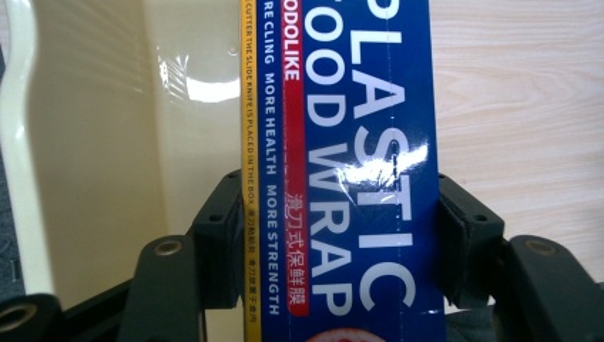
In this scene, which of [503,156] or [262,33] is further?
[503,156]

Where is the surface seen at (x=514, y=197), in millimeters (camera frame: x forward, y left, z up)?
(343, -240, -30)

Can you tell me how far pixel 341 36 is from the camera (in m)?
0.085

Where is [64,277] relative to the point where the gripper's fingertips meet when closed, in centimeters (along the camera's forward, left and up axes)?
(2.1, 11.4, -4.0)

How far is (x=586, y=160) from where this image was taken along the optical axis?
0.356 metres

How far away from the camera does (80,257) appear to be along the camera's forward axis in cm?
14.5

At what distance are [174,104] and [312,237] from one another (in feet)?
0.739

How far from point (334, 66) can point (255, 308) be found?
6.8 cm

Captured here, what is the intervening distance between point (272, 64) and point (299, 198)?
0.121 ft

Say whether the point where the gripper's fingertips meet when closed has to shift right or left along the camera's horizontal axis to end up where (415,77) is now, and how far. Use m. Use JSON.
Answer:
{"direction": "right", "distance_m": 0.021}

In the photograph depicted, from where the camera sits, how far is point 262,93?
0.084 m

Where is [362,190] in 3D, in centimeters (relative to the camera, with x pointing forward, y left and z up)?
(8.3, -1.7, -0.5)

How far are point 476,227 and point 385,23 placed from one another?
5.9 centimetres

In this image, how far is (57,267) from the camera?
0.129 meters

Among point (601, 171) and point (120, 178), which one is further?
point (601, 171)

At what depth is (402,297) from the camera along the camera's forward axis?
0.266ft

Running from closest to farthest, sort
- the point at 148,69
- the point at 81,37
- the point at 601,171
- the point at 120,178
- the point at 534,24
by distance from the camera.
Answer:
the point at 81,37, the point at 120,178, the point at 148,69, the point at 534,24, the point at 601,171

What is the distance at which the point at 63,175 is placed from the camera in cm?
13.7

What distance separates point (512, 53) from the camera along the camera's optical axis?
12.58 inches

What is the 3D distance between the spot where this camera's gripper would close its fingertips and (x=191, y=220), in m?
0.202

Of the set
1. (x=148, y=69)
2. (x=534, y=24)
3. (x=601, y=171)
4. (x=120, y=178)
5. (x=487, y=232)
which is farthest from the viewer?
(x=601, y=171)

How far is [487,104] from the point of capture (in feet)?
1.056

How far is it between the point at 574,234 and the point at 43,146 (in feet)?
1.656

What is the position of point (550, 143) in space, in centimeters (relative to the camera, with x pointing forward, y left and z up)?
(34.3, -28.0, 3.1)

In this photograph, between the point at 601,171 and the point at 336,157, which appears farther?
the point at 601,171

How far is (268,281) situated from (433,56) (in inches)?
11.80

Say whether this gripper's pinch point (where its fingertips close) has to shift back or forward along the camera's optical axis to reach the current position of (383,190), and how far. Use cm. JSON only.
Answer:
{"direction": "back", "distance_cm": 2.9}
